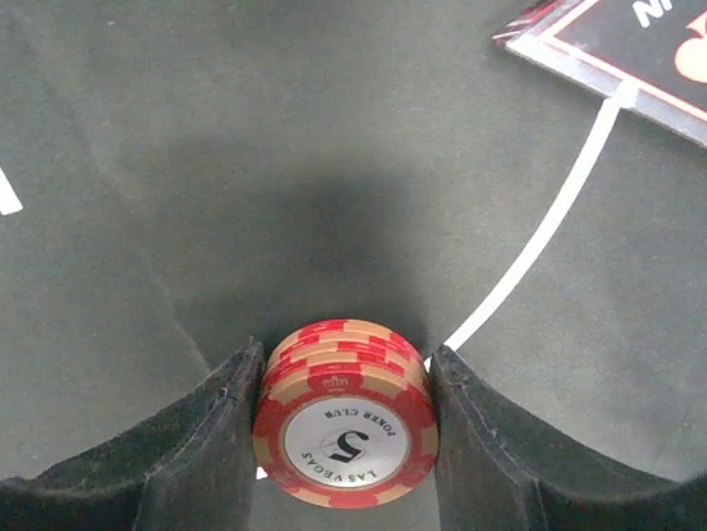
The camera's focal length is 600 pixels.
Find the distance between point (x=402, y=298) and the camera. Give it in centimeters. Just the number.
15.1
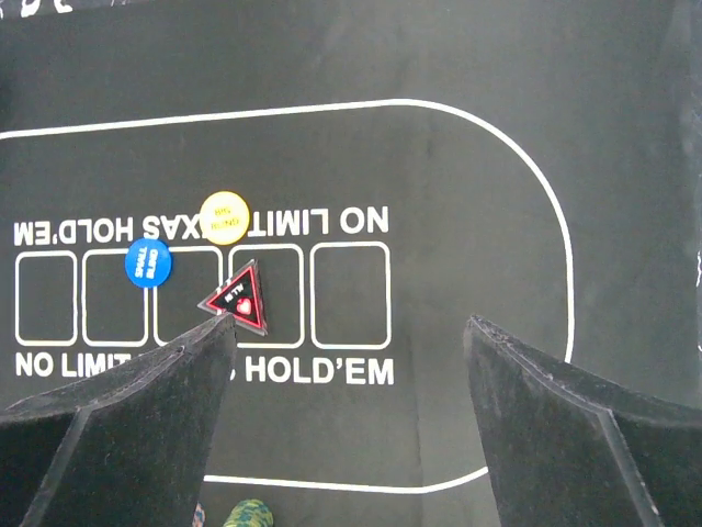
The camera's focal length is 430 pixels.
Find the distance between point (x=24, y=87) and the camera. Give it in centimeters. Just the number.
44.5
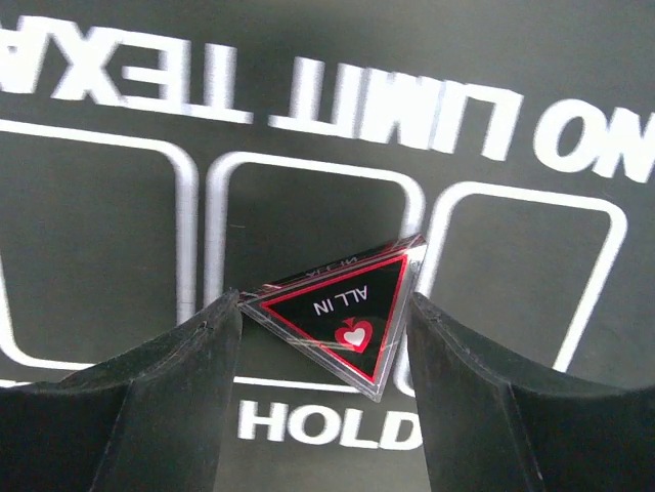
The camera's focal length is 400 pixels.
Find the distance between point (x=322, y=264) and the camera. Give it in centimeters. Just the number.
14.8
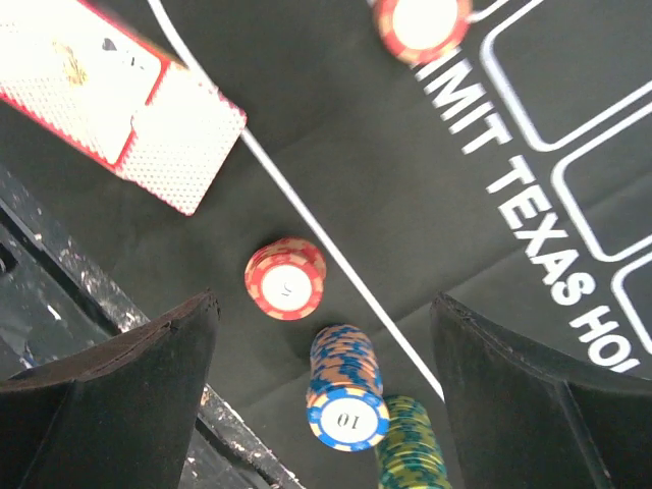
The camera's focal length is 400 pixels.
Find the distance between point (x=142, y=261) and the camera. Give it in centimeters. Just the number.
25.4
